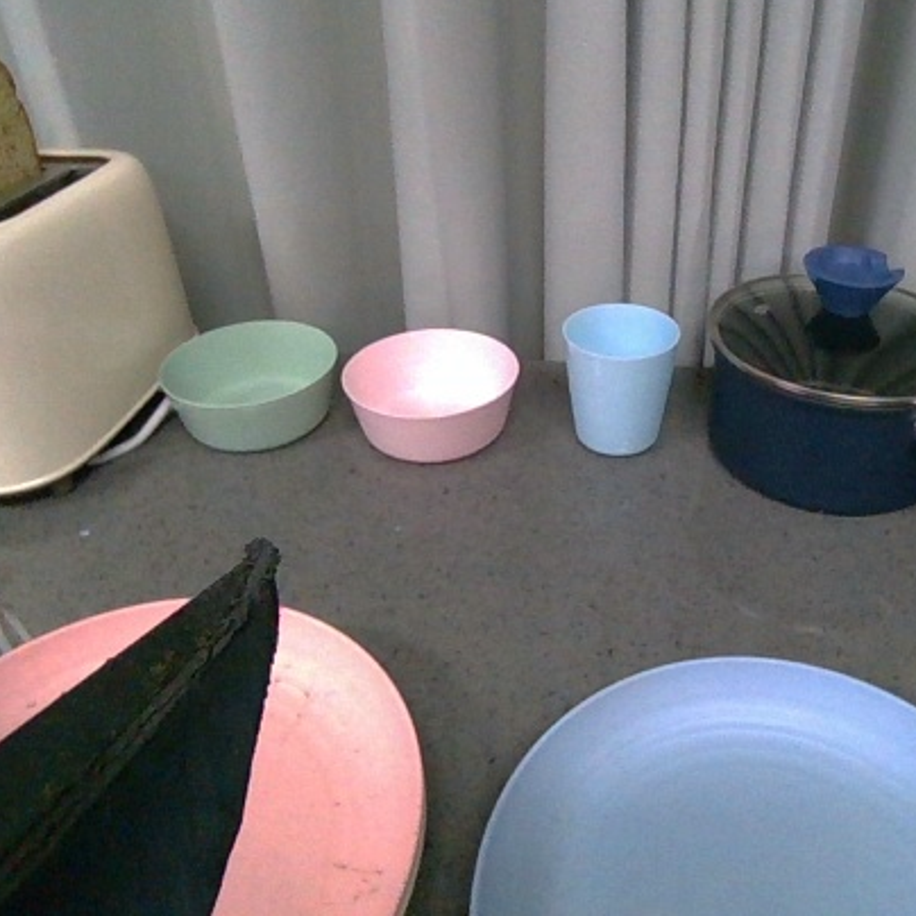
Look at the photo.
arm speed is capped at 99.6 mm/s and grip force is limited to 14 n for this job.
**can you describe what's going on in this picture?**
a speckled grey surface is set with kitchen things in front of a pale grey curtain. a cream toaster with bread in it, a green bowl, a pink bowl, a light blue cup and a dark blue pot with a glass lid are lined up along the back. a pink plate and a blue plate are nearer the camera, and a dark pointed gripper finger reaches in over the pink one.

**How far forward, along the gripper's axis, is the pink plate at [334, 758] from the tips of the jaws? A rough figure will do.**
Roughly 17cm.

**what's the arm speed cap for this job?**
the arm speed is capped at 99.6 mm/s.

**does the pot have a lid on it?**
yes, the pot has a see-through lid on it.

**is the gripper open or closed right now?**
can't tell, only one finger is clearly visible

